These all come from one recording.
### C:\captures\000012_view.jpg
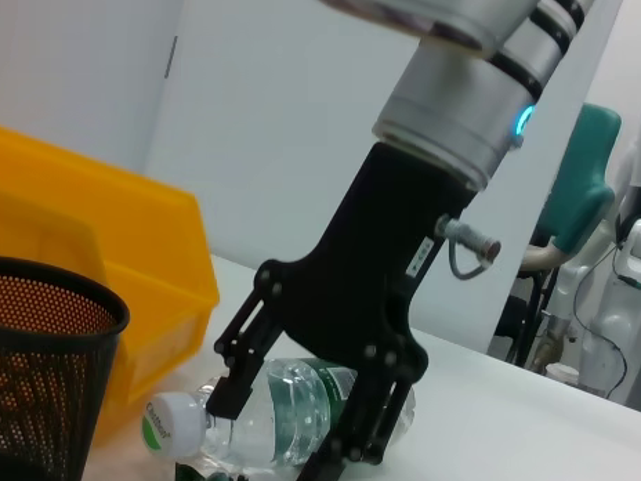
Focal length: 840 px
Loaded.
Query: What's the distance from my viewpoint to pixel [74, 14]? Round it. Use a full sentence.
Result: The z-distance from the camera to pixel [74, 14] is 67 cm.
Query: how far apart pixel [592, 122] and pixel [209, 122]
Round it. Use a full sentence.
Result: A string stretched from pixel [592, 122] to pixel [209, 122] would measure 111 cm.
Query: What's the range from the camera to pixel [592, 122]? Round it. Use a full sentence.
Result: Judging by eye, pixel [592, 122] is 175 cm from the camera.
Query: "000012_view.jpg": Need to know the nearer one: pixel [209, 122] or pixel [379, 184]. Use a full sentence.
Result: Checking pixel [209, 122] against pixel [379, 184], the one with less depth is pixel [379, 184].
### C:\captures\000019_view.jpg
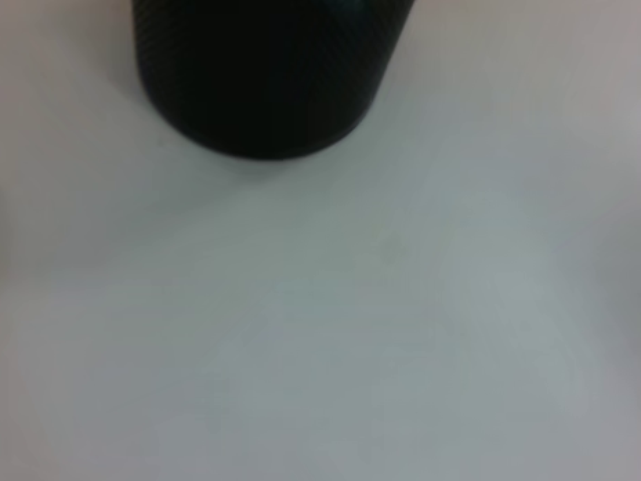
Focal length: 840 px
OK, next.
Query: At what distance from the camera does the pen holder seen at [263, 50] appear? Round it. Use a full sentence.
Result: Judging by eye, the pen holder seen at [263, 50] is 21 cm from the camera.
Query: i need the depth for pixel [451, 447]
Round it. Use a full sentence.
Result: Pixel [451, 447] has a depth from the camera of 23 cm.
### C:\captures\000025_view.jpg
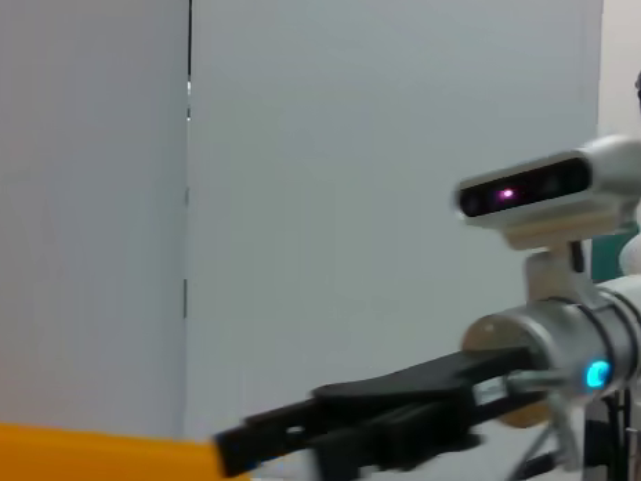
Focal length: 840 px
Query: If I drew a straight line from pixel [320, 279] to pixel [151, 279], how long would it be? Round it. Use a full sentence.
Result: The segment joining pixel [320, 279] and pixel [151, 279] has a length of 17 cm.
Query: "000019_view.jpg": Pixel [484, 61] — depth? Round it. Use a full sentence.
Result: Along the camera's viewing axis, pixel [484, 61] is 29 cm out.
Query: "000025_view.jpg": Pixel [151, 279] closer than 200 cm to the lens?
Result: Yes.
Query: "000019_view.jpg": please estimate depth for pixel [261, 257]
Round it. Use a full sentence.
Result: The estimated depth of pixel [261, 257] from the camera is 25 cm.
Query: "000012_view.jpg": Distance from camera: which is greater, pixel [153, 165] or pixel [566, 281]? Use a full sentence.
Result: Given pixel [153, 165] and pixel [566, 281], the farther one from the lens is pixel [566, 281].
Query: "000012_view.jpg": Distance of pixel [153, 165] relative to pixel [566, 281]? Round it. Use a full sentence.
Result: The Euclidean distance from pixel [566, 281] to pixel [153, 165] measures 178 cm.
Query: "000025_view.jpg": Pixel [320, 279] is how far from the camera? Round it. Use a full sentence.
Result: From the lens, pixel [320, 279] is about 85 cm away.
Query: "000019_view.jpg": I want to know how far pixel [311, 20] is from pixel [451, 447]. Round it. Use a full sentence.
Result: Pixel [451, 447] lies at a distance from pixel [311, 20] of about 12 cm.
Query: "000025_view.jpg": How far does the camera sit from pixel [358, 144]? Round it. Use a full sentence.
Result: Seen from the camera, pixel [358, 144] lies at a depth of 84 cm.
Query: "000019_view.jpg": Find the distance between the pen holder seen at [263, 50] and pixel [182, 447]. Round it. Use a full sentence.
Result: The pen holder seen at [263, 50] and pixel [182, 447] are 11 cm apart.
